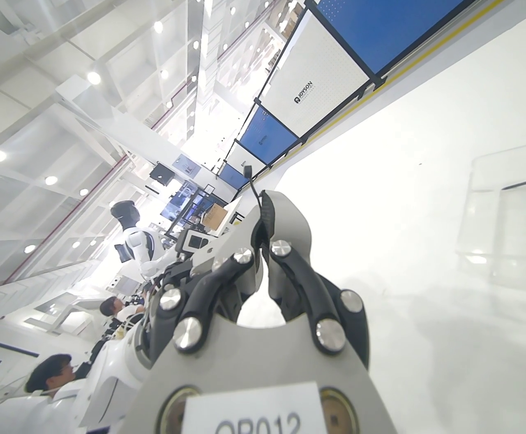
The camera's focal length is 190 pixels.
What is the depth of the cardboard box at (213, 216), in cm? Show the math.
True span ~ 22.0 cm
Opposite edges: (208, 226), (220, 206)
Span in pixels = sqrt((220 - 208)**2 + (226 - 206)**2) = 23 px
Depth = focal length * true span / span in pixels = 190 * 22.0 / 23 = 181.7 cm
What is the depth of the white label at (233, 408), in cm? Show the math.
True span ~ 3.4 cm
Opposite edges: (185, 408), (321, 408)
Span in pixels = 321 - 185 = 136 px
Depth = focal length * true span / span in pixels = 190 * 3.4 / 136 = 4.8 cm
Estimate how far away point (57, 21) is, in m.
2.734
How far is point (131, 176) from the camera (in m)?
5.022
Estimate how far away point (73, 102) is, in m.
3.159
